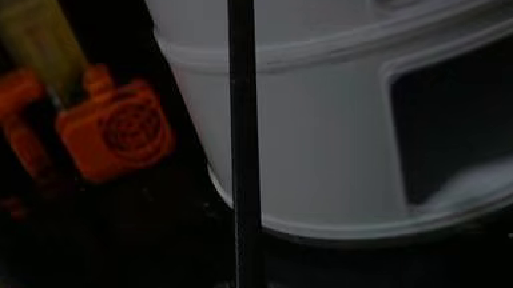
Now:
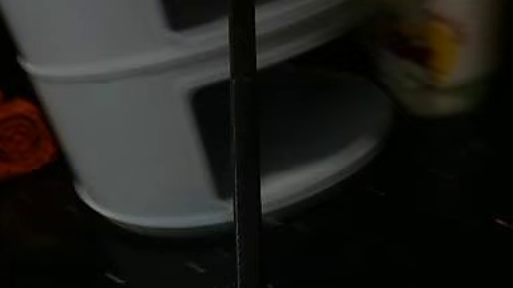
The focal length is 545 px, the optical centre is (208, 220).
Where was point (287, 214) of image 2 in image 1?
[493, 218]
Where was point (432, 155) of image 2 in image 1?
out of view
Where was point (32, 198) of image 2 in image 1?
[158, 195]
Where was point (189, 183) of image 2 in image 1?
[378, 187]
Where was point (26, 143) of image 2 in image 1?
[144, 132]
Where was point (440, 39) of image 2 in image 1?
out of view
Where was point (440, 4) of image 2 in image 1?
out of view
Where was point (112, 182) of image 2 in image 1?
[278, 185]
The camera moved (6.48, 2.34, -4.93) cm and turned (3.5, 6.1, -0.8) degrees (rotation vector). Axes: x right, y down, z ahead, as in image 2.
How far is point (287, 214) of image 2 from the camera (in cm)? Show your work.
Match in image 1: (493, 218)
Lens distortion: small
Corrected for the turn = (493, 218) rotated by (-3.5, -6.1, 0.8) degrees = (423, 254)
Parallax in x = 423 - 287 = 136 px
Pixels from centre = 423 - 208 = 215 px
Depth = (focal length × move right - pixels from centre × move ahead) / parallax = (545 × 6.48 - 215 × (-4.93)) / 136 = (3531.6 - (-1059.95)) / 136 = 4591.55 / 136 = 33.8 cm
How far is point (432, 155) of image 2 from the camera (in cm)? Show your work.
Match in image 1: out of view, so can't triangulate
Depth ≈ 34.3 cm
